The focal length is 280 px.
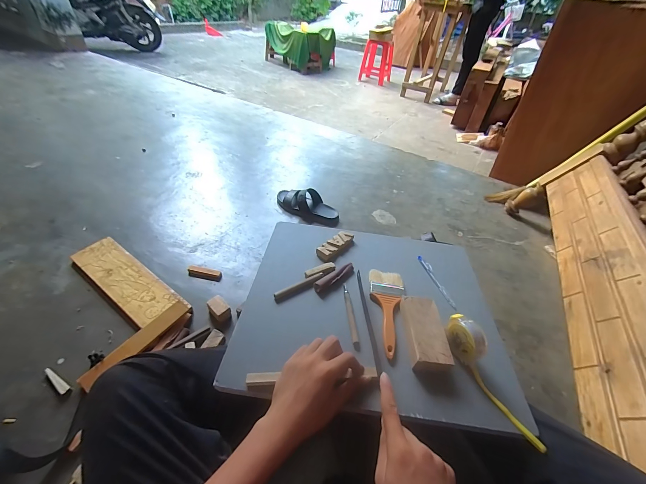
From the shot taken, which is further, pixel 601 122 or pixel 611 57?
pixel 601 122

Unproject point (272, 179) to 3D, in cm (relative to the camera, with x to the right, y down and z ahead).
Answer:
(-24.1, -30.1, 136.7)

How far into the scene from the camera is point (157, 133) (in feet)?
5.534

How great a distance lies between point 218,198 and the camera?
117.9 cm

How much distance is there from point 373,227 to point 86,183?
1.219m

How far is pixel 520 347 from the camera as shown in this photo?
0.776 meters

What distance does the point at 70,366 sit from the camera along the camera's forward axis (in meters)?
0.633

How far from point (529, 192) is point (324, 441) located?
4.274ft

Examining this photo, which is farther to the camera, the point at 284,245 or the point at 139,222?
the point at 139,222

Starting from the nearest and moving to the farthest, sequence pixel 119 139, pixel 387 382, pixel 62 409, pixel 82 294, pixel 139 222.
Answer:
1. pixel 387 382
2. pixel 62 409
3. pixel 82 294
4. pixel 139 222
5. pixel 119 139

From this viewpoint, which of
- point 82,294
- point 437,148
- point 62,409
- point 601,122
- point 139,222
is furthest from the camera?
point 437,148

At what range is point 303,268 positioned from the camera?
595mm

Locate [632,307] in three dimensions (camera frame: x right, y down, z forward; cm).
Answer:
(60.5, 12.8, 55.3)

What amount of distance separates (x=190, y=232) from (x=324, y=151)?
949mm

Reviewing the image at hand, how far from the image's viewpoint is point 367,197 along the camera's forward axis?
1286 mm

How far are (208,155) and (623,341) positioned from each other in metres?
1.635

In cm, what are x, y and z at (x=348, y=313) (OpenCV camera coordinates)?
(4.6, 13.1, 51.9)

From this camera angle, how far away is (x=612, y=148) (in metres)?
1.021

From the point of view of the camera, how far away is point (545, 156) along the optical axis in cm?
148.7

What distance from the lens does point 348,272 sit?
593 millimetres

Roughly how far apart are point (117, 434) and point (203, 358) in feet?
0.516

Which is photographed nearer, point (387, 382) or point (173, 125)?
point (387, 382)

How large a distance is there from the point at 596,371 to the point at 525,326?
0.347 metres
